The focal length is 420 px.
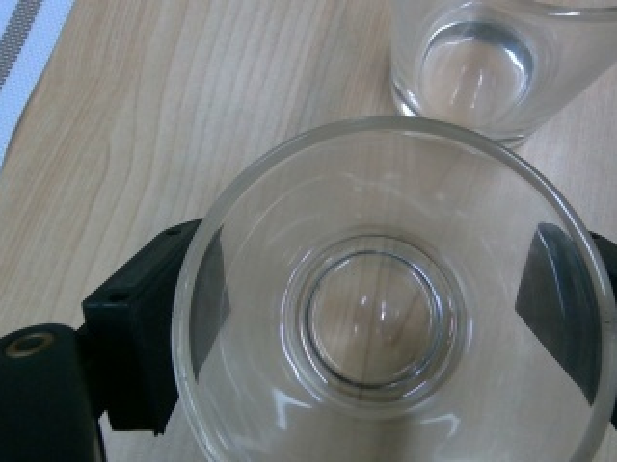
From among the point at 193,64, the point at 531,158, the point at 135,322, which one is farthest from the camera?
the point at 193,64

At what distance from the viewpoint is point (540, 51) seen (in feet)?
0.52

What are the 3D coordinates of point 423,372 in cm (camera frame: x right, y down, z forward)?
(3.6, 4.4, 12.9)

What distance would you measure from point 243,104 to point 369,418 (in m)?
0.13

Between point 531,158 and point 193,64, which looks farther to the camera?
point 193,64

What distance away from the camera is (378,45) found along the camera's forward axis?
0.567 feet

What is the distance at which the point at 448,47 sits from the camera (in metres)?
0.16

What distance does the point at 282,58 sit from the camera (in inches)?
6.95

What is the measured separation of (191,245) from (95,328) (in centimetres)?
2.4

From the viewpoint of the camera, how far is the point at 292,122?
0.17 meters

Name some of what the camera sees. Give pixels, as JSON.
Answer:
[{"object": "clear empty glass", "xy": [380, 318]}]

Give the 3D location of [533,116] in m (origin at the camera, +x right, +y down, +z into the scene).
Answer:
(0.087, -0.044, 0.155)

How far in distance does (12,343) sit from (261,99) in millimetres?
132

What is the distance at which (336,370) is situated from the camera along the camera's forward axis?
135mm

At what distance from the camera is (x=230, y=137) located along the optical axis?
0.17m

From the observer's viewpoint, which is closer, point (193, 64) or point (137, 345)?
point (137, 345)

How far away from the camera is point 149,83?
0.594ft

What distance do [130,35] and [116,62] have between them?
0.045 feet
